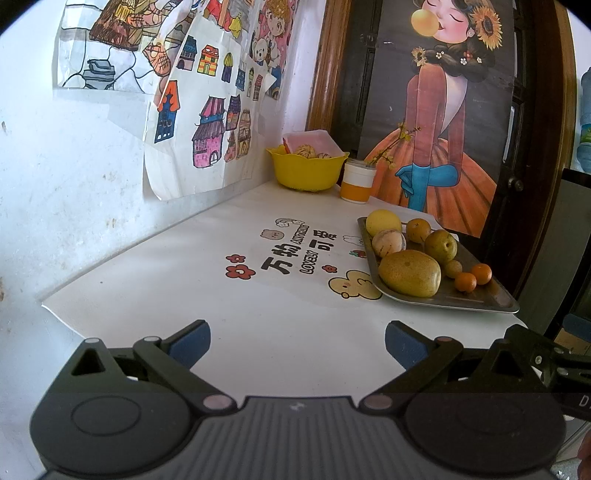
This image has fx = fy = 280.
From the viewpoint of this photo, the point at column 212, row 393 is 6.2 cm away.
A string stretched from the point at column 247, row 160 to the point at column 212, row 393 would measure 55.5 cm.
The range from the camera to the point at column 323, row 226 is 46.3 cm.
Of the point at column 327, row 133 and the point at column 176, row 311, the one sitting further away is the point at column 327, row 133.
